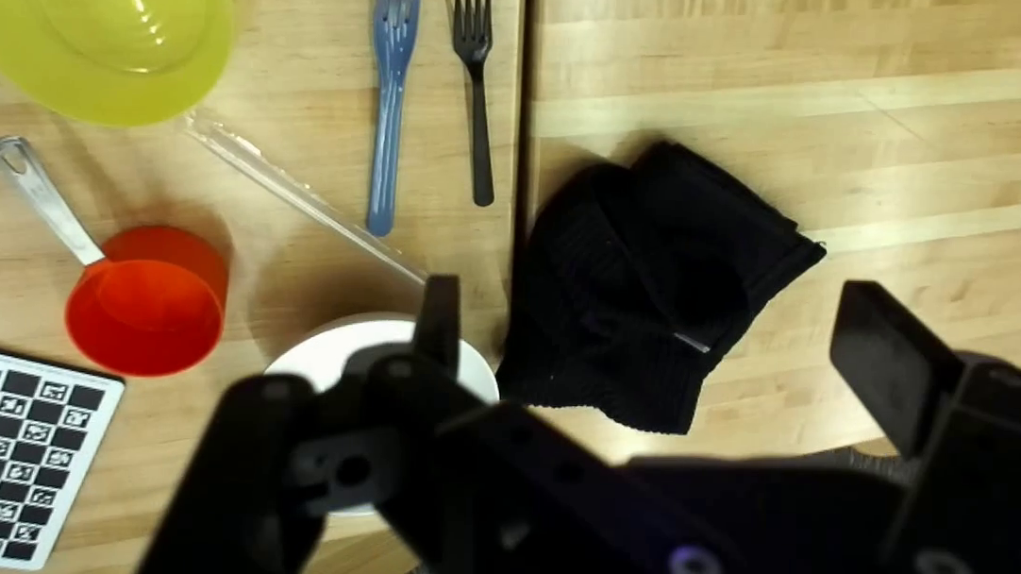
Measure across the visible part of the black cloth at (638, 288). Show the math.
True size ≈ 23.0 cm
Edge pixels: (547, 406), (728, 174)
Size in pixels = √((728 − 547)² + (406 − 174)²) = 294 px
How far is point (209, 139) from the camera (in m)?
0.429
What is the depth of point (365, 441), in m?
0.111
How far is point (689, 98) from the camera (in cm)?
50.3
